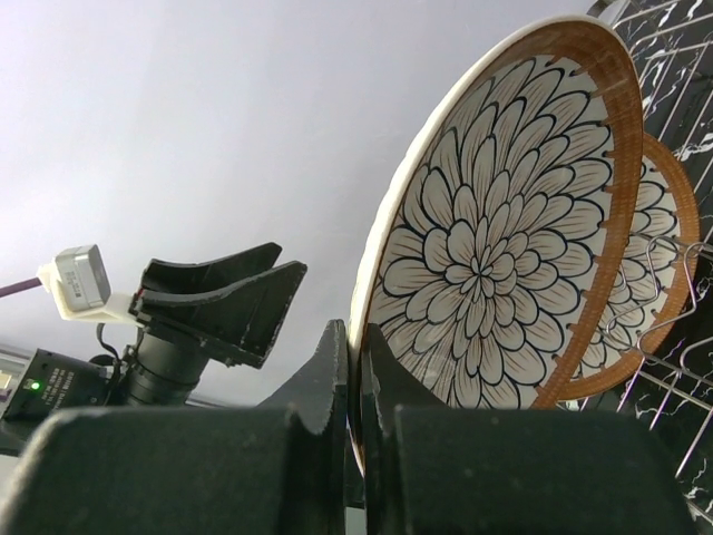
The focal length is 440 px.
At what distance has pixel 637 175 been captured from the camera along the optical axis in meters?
0.22

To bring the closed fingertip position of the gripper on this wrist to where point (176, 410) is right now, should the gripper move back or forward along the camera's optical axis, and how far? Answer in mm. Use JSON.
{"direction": "back", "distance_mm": 115}

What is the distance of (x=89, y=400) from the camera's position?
1.093ft

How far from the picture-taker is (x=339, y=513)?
69mm

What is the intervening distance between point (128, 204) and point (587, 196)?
2.177 feet

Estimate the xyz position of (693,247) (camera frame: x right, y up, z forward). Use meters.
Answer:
(0.261, 0.019, 0.338)

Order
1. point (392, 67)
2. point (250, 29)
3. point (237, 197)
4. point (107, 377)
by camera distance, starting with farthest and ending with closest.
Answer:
point (237, 197)
point (392, 67)
point (250, 29)
point (107, 377)

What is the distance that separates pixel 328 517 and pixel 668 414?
37.4 centimetres

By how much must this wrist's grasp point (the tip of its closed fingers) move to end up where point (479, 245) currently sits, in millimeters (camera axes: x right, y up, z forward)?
(53, 31, 39)

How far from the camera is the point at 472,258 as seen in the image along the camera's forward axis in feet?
0.61

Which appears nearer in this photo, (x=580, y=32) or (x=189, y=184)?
(x=580, y=32)

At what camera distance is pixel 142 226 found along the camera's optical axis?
69.5 centimetres

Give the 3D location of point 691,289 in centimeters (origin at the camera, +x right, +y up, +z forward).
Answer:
(26.8, -1.4, 35.0)

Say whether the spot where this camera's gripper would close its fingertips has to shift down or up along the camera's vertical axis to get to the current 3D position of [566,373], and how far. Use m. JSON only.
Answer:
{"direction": "down", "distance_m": 0.036}

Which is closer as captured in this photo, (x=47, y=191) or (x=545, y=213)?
(x=545, y=213)

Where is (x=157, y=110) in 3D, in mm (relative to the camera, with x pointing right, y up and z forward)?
(-291, 231, 619)

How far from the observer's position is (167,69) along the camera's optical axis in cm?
59.6

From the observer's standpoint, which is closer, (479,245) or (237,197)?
(479,245)

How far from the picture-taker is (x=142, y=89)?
1.979 feet

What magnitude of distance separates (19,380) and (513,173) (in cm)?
35.2

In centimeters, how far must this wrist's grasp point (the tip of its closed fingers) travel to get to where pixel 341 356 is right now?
4.2

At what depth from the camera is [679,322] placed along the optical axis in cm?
35.7

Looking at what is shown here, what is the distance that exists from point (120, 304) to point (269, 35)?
0.44 m

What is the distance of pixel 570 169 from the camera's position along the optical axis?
0.21 metres

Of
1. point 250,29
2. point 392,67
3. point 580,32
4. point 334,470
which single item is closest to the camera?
point 334,470

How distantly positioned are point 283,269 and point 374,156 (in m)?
0.40

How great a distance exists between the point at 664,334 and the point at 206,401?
2.601 feet
